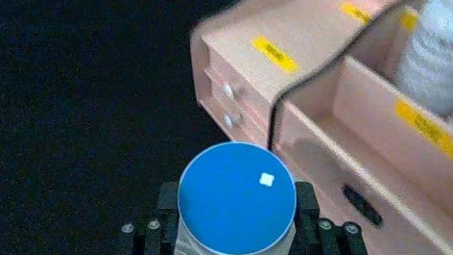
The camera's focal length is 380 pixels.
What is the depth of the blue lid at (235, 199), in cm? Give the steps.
True size ≈ 4.6 cm
Edge pixels: (178, 199), (296, 199)
Apparent size = 296 - 178 = 118 px
Distance = focal length * true size / apparent size = 380 * 4.6 / 118 = 14.8 cm
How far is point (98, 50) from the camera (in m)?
0.459
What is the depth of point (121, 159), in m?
0.342
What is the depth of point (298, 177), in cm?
29.0
